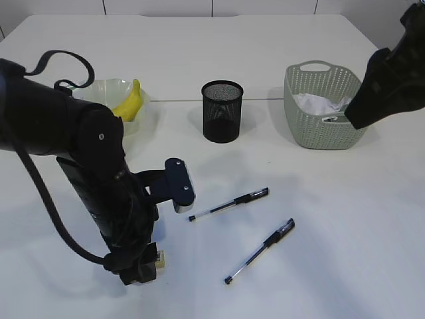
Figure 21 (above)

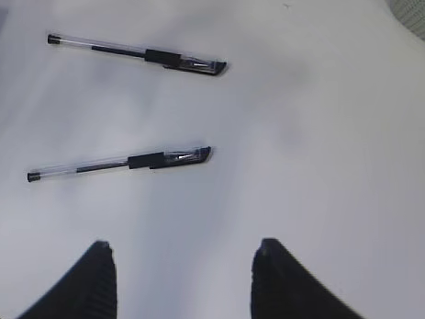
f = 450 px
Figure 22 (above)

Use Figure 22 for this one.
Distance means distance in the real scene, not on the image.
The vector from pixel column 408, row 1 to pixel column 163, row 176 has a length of 23.2cm.
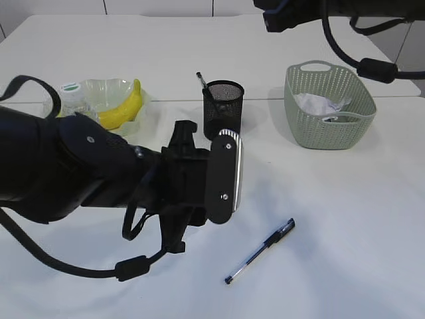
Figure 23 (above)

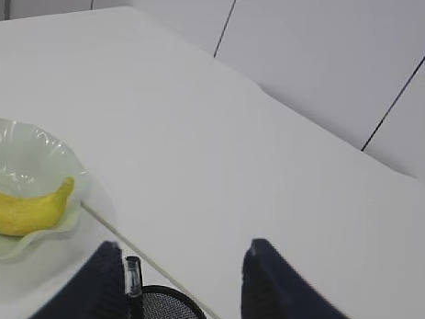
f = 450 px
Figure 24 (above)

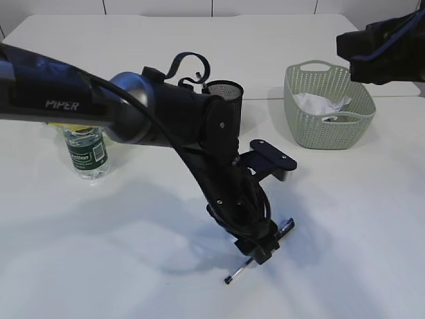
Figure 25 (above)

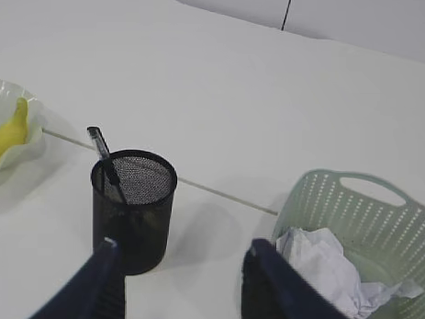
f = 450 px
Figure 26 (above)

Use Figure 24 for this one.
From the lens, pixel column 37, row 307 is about 44.2cm away.
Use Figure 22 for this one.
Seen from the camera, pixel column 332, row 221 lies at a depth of 37.2cm.
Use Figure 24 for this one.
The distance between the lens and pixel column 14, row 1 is 145.0cm.
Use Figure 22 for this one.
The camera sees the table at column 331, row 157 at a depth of 37.7cm.
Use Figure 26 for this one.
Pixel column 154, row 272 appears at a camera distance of 47.1cm.
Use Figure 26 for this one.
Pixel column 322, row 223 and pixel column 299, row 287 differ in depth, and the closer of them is pixel column 299, row 287.
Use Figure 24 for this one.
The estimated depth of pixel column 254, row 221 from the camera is 66.2cm.
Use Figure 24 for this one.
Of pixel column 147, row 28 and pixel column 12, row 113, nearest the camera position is pixel column 12, row 113.
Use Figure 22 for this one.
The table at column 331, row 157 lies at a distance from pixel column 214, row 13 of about 15.6cm.
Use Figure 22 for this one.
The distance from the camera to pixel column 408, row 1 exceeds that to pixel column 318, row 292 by 26.2cm.
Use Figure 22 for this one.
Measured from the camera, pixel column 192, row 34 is 38.3cm away.
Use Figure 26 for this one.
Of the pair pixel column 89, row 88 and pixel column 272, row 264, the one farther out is pixel column 89, row 88.
